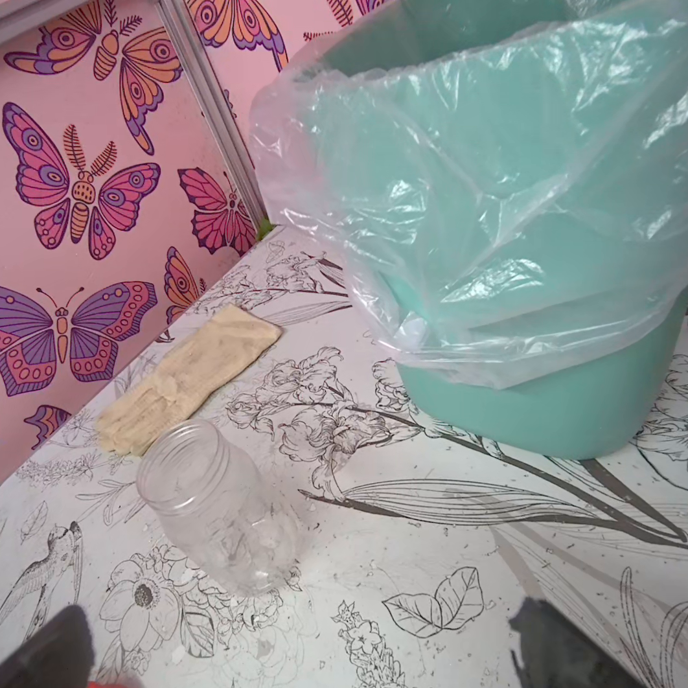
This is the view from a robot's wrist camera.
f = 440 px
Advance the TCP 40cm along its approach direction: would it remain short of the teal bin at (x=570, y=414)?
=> No
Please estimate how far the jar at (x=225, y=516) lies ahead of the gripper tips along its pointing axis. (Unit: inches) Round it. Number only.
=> 6
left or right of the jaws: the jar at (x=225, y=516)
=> left
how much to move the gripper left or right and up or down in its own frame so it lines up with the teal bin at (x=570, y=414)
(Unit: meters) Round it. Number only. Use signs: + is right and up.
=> 0.17, -0.05
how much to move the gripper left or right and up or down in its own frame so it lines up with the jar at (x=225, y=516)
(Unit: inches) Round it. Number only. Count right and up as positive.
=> -2, -4
